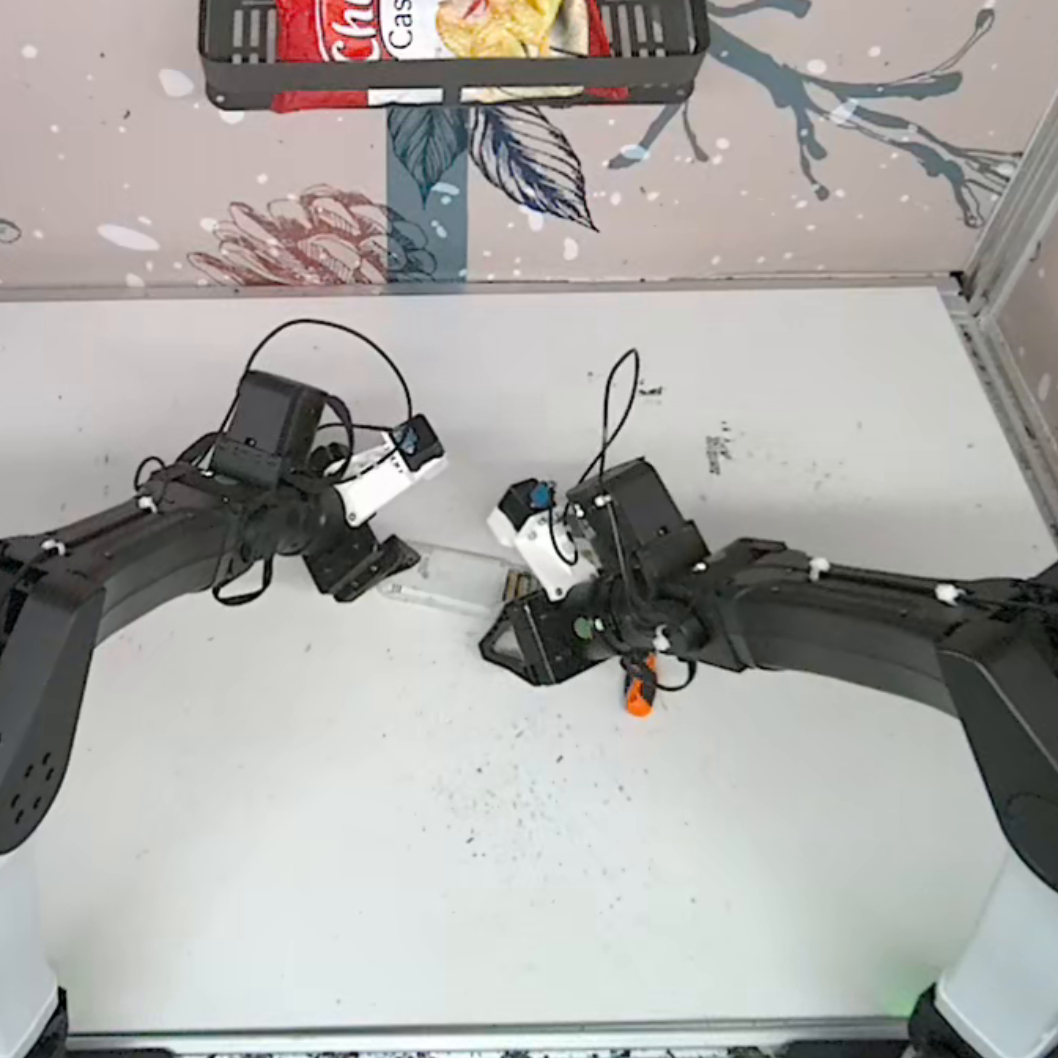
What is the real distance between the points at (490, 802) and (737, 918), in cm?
19.5
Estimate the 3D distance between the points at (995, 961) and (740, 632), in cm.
20.7
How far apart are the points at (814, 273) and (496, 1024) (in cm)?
85.1
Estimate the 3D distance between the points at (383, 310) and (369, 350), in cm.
49.0
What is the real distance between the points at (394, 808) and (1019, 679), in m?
0.502
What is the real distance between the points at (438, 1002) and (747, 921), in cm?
23.7
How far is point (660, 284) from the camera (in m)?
1.283
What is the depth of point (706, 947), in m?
0.820
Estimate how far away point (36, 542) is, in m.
0.571
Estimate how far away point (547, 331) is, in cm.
126.0
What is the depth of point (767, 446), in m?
1.101
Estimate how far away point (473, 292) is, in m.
1.285
